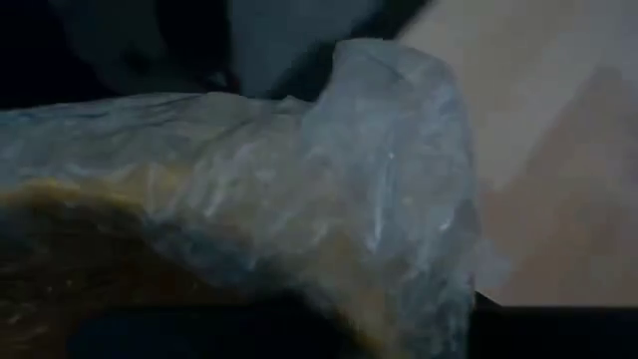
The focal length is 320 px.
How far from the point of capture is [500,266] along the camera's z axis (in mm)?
212

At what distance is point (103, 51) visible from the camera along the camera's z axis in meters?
0.181

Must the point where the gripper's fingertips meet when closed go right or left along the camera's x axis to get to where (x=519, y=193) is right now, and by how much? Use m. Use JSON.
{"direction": "right", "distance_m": 0.127}

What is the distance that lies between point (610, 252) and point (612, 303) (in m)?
0.036

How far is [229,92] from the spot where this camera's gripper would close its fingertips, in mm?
127

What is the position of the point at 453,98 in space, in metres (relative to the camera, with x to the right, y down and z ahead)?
(0.090, -0.056, 0.216)

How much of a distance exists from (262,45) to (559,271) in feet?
0.821

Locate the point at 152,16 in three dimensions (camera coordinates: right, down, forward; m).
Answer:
(-0.098, -0.096, 0.188)

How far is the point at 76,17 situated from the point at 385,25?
0.606 feet

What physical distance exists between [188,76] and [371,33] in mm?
120

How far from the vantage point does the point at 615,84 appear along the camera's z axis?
0.249 metres

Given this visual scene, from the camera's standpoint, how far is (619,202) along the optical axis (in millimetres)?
240

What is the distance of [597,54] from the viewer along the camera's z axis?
0.247 m

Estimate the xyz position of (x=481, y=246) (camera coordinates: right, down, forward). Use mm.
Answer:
(107, 43, 211)

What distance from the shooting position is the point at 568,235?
0.742 feet

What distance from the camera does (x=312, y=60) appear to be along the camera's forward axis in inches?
8.04

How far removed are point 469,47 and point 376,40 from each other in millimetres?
66

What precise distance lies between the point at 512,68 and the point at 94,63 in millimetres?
269

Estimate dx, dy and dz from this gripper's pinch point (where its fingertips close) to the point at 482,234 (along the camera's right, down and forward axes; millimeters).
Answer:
(97, 17, 102)

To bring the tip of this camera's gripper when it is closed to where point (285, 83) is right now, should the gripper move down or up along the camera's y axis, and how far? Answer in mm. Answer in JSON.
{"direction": "up", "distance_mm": 79}

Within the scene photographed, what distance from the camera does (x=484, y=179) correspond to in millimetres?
215

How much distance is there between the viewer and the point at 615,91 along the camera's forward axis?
24.8cm
